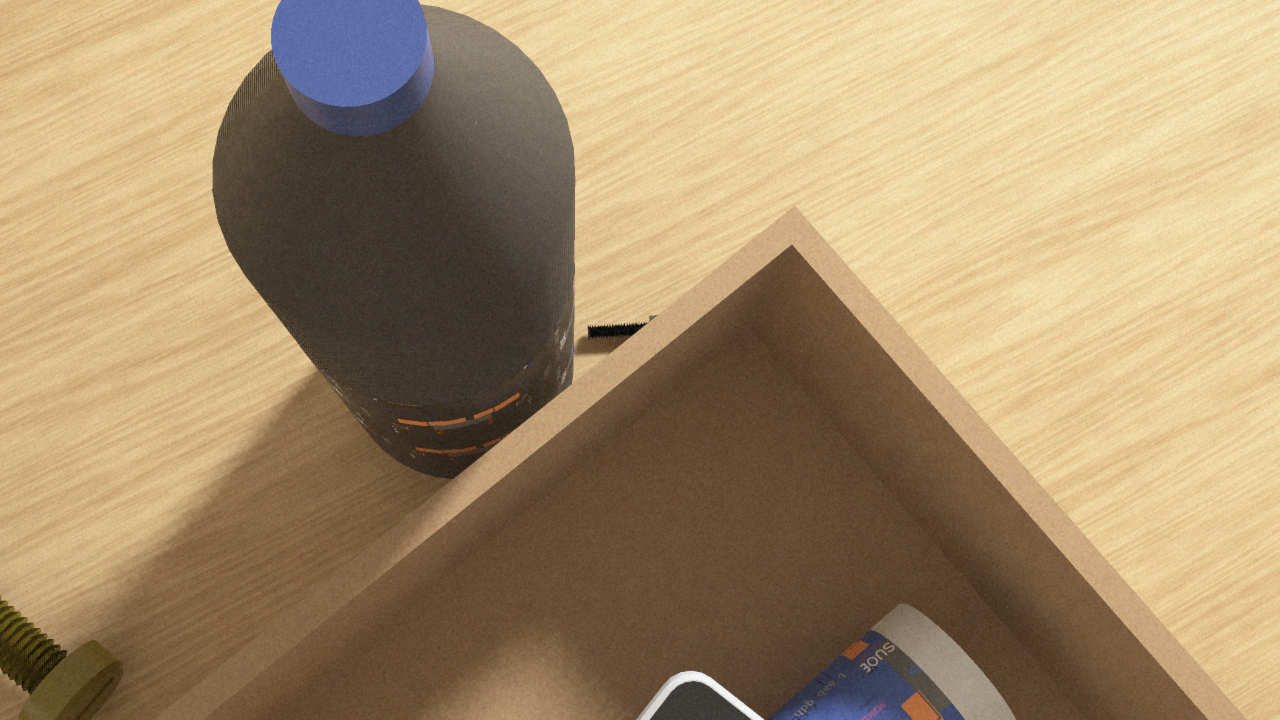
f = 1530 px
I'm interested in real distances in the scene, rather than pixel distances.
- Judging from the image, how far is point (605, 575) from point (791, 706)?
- 3.5 inches
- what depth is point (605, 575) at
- 22.9 inches
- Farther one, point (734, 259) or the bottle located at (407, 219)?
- Point (734, 259)
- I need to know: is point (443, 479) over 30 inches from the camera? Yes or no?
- No
